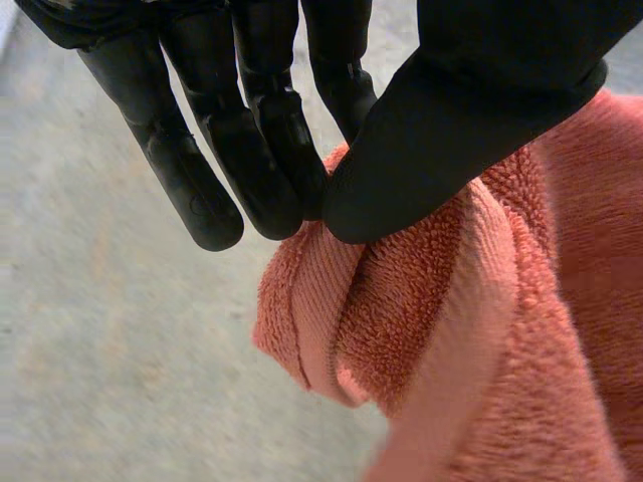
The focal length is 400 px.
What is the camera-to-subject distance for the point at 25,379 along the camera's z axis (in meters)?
0.520

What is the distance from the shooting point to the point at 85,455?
19.68 inches

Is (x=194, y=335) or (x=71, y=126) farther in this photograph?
(x=71, y=126)

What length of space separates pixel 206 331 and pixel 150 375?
9.4cm

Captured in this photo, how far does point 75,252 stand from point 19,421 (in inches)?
9.25

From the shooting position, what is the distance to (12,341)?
1.754 ft

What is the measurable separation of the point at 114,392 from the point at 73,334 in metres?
0.101

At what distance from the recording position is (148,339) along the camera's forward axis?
1.861 feet

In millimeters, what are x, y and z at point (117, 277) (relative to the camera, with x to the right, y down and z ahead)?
(-311, 51, 594)

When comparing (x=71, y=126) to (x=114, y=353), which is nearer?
(x=114, y=353)

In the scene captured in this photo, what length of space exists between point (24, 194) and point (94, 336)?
265 millimetres

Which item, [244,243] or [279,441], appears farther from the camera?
[244,243]

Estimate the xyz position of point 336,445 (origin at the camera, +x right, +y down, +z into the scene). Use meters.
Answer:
(0.019, 0.286, 0.558)

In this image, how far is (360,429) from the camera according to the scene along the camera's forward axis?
57.2 centimetres

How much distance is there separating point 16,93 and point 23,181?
0.181 metres

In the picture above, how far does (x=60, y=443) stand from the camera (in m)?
0.500

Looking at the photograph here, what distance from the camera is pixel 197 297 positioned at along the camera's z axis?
23.75 inches

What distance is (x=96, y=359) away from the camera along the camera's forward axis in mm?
545

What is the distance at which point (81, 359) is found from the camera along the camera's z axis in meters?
0.541

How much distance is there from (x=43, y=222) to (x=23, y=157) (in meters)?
0.129

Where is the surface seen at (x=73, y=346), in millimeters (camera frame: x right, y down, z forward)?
(-347, 143, 546)
